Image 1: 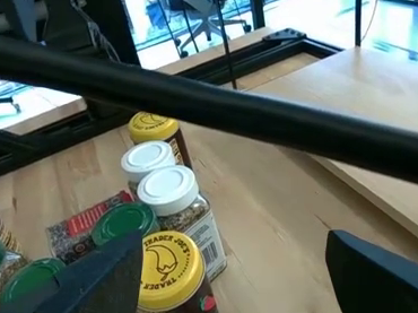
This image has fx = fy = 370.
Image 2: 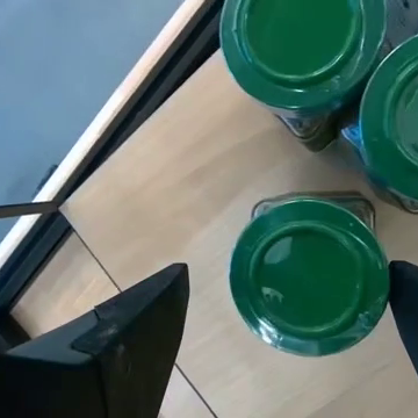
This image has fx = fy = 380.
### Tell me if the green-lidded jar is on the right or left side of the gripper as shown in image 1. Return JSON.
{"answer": "left"}

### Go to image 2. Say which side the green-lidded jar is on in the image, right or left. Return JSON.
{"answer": "right"}

